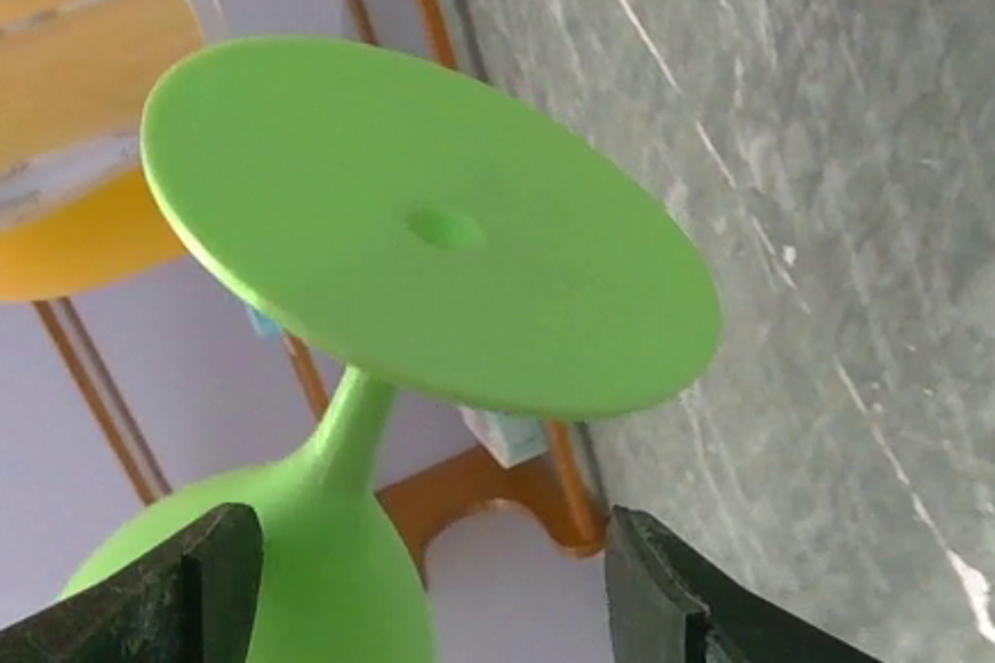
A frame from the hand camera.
| L/R offset to the stem seen at (345, 443) | 0.5 inches left |
| the stem seen at (345, 443) distance along gripper axis | 0.4 inches |
